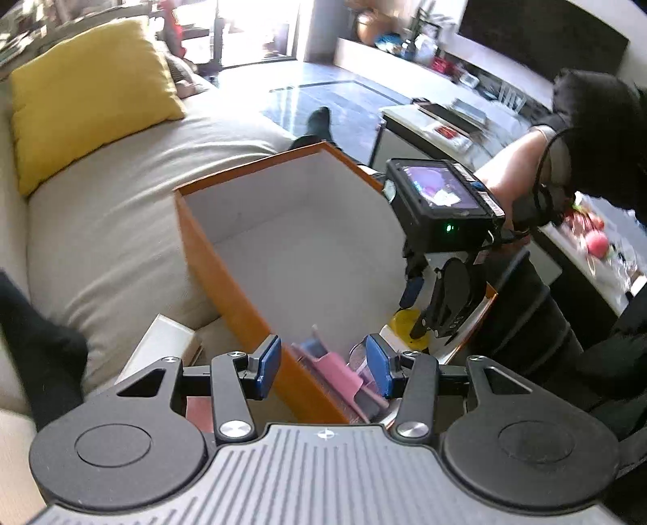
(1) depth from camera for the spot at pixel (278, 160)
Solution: Maybe 12.2 in.
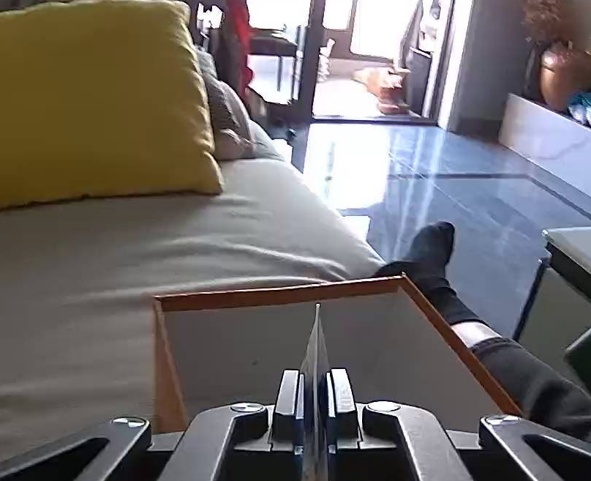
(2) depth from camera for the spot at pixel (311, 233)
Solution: Maybe 28.4 in.
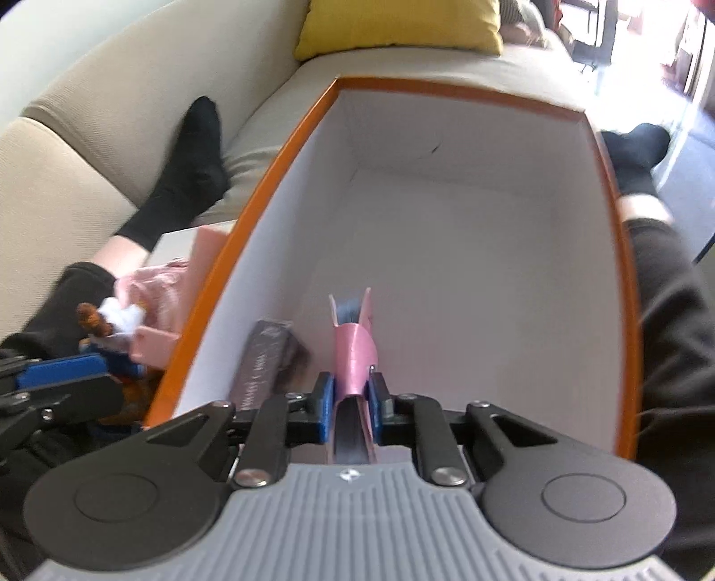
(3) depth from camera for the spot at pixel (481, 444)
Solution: Maybe 3.0 in.
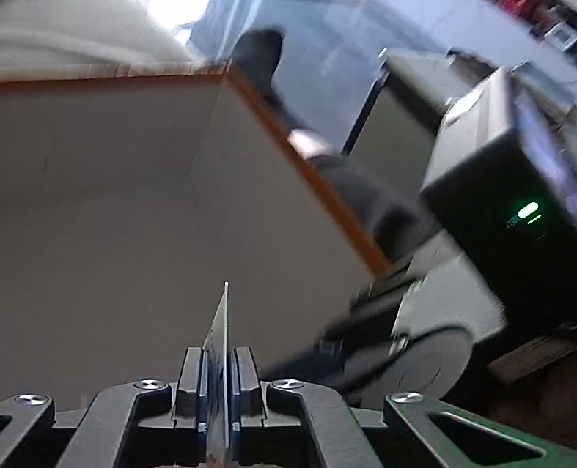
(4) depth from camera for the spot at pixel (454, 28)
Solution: Maybe 84.9 in.
